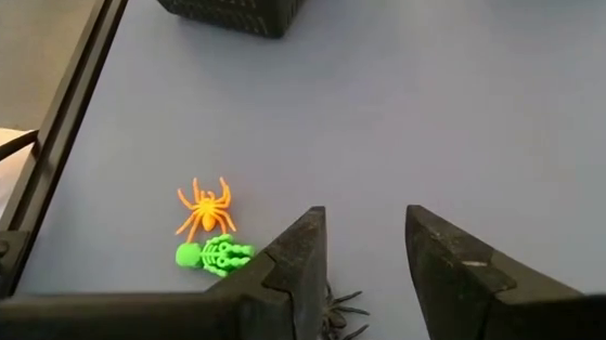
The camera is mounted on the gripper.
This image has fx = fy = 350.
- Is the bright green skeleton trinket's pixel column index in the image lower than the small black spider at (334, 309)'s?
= yes
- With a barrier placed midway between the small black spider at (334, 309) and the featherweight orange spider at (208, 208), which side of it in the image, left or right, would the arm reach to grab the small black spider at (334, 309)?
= right
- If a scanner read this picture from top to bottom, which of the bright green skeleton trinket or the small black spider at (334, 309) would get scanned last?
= the small black spider
